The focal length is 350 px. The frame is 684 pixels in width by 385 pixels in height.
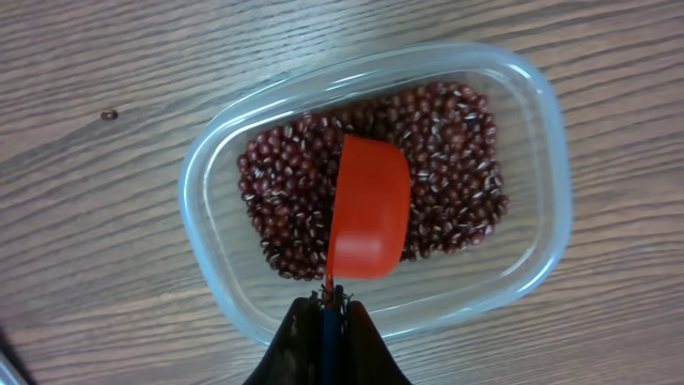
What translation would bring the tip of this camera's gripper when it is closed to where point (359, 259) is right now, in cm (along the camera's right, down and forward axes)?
(0.8, -0.7, 4.7)

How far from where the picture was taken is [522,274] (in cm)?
23.5

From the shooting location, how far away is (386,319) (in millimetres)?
241

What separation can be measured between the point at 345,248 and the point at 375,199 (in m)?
0.023

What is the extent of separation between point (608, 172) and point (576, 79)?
0.064 metres

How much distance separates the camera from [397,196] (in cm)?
14.4

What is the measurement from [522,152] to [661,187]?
9.8cm

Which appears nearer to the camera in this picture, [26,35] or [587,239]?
[26,35]

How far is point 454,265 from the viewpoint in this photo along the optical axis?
232 mm

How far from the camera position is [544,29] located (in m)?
0.194

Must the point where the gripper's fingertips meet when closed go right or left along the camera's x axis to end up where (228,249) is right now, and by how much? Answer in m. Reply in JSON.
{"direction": "left", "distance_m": 0.071}

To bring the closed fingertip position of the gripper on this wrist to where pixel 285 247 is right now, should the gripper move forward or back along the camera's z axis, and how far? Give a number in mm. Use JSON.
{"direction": "forward", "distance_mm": 96}

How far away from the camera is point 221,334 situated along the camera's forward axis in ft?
0.788

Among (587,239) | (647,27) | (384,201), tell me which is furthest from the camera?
(587,239)

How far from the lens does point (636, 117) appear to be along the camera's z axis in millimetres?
208

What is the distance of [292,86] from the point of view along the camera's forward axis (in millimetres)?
191

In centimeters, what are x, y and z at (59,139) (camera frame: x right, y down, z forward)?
(-16.5, -3.0, 20.2)

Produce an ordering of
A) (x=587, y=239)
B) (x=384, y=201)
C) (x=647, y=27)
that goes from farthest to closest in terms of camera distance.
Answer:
(x=587, y=239)
(x=647, y=27)
(x=384, y=201)

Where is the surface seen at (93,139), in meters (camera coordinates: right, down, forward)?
(-0.145, -0.030, 0.202)

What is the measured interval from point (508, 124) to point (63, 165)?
10.53 inches

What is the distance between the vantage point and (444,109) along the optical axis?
16.5cm

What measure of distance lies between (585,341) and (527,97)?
0.185m

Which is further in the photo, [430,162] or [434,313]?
[434,313]

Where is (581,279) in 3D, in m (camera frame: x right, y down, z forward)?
(0.168, 0.061, 0.237)

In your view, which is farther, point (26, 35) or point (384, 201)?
point (26, 35)

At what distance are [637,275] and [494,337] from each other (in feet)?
0.349

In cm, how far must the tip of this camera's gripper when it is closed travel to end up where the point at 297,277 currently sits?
10.5
